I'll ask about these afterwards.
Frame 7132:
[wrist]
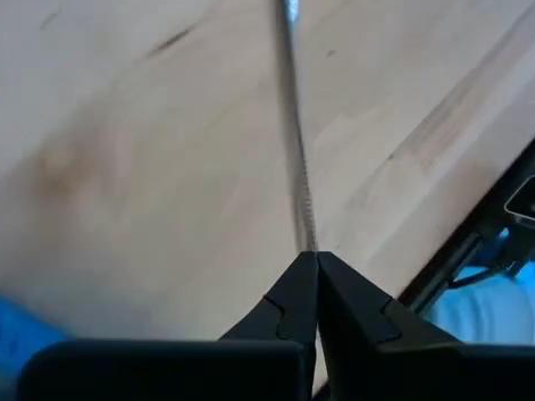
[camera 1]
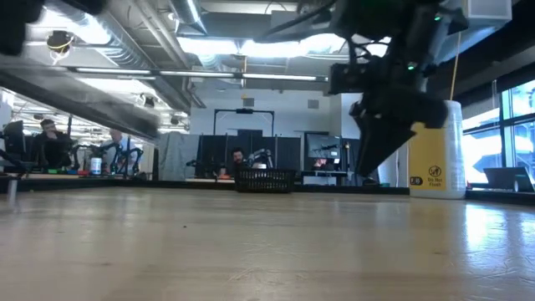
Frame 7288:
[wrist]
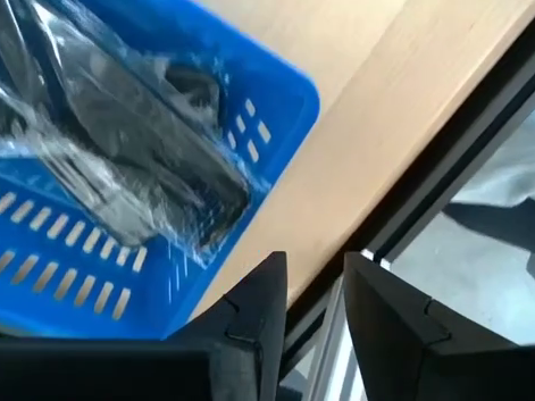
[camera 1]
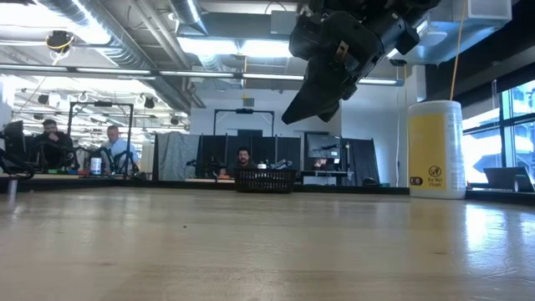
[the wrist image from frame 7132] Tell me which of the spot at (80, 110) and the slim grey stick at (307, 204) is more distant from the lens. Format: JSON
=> {"result": "slim grey stick at (307, 204)"}
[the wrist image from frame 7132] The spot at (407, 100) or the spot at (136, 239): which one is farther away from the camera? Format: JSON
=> {"result": "spot at (407, 100)"}
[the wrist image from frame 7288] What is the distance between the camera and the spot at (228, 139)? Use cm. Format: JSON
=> {"result_cm": 14}
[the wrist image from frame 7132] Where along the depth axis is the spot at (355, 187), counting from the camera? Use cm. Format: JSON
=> {"result_cm": 25}
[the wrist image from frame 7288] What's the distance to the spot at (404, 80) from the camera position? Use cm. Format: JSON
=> {"result_cm": 15}
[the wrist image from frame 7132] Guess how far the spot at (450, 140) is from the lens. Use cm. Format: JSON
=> {"result_cm": 27}
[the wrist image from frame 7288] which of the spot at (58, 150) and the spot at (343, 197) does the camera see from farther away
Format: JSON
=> {"result": "spot at (343, 197)"}
